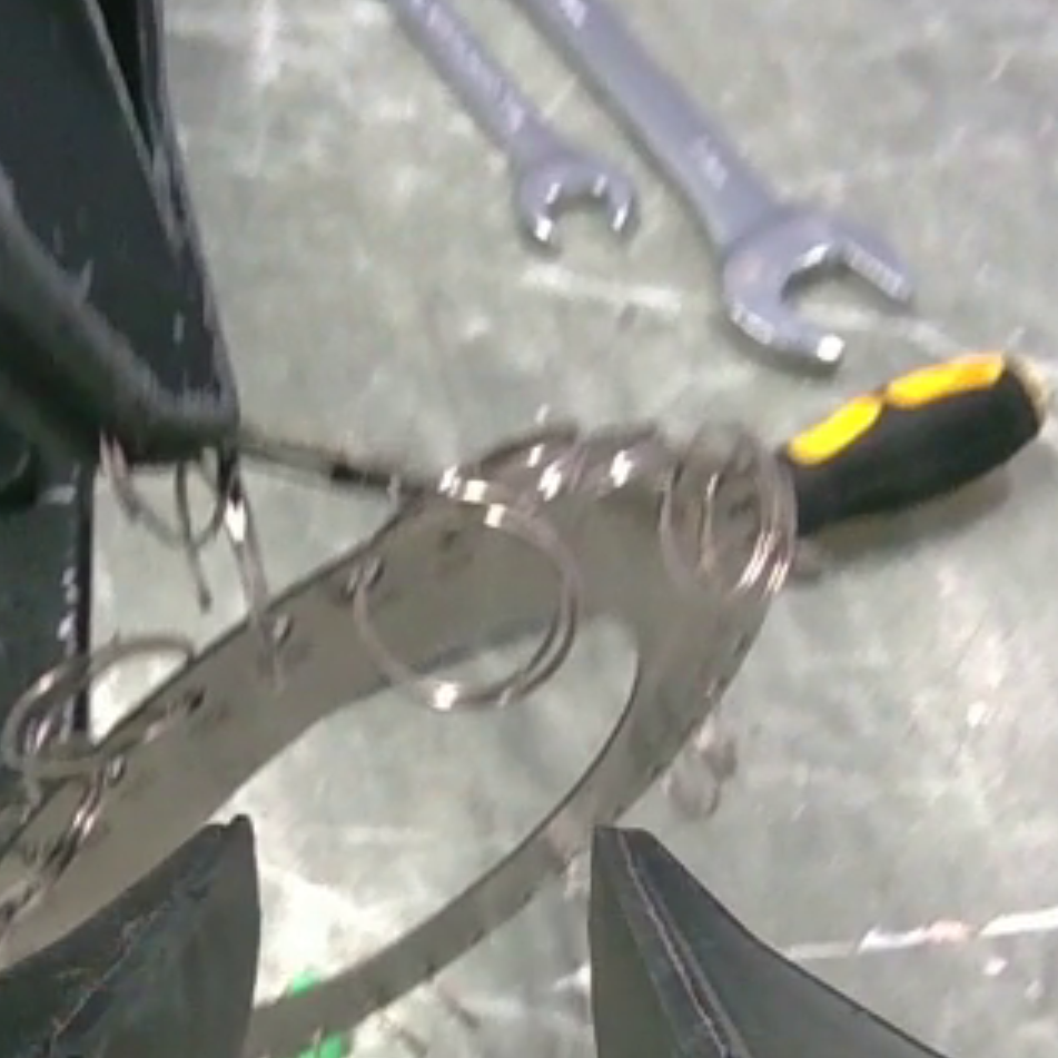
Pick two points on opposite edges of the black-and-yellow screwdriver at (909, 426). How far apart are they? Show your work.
Real span ≈ 3.0 cm
Endpoints: (893, 381), (937, 500)
Span in the image = √((937 - 893)² + (500 - 381)²) = 127 px
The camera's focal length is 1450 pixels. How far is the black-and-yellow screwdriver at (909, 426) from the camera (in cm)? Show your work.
Distance from the camera = focal length · real span / span in the image = 1450 · 3.0 / 127 = 34.3 cm
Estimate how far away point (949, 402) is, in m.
0.335
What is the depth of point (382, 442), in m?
0.376
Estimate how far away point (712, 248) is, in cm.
39.7
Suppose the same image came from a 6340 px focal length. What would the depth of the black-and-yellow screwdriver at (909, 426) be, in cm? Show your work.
Distance from the camera = focal length · real span / span in the image = 6340 · 3.0 / 127 = 149.8 cm
